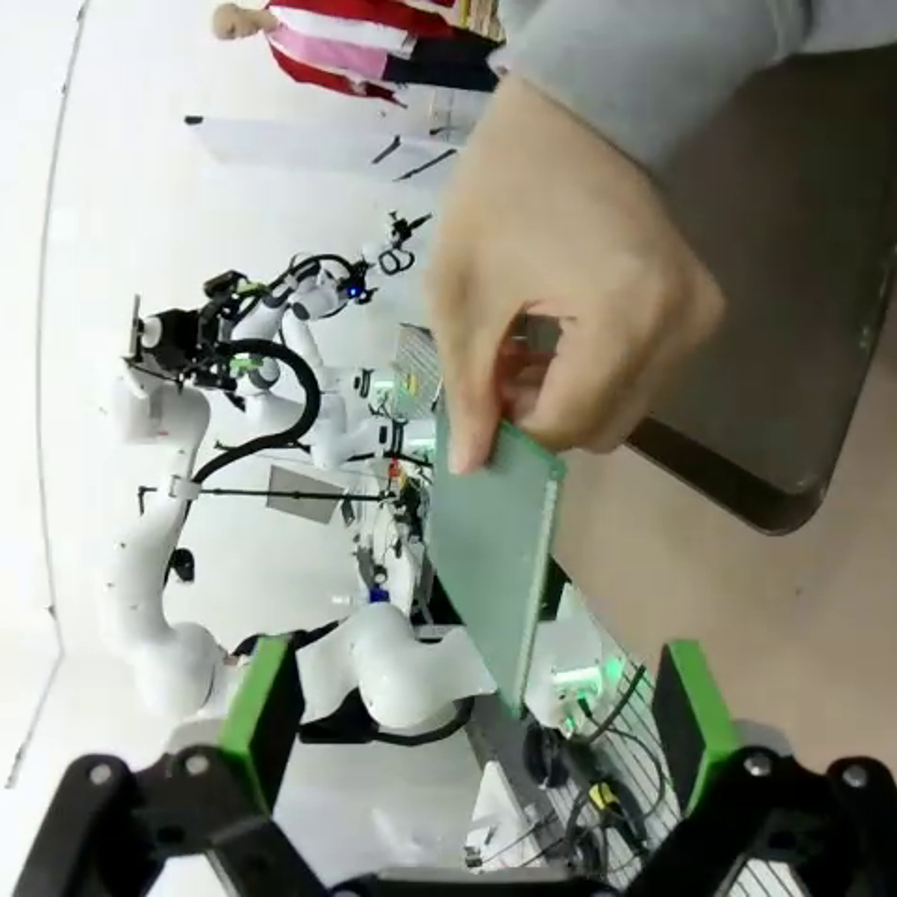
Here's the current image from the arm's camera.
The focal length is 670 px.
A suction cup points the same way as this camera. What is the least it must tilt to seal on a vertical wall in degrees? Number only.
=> 15
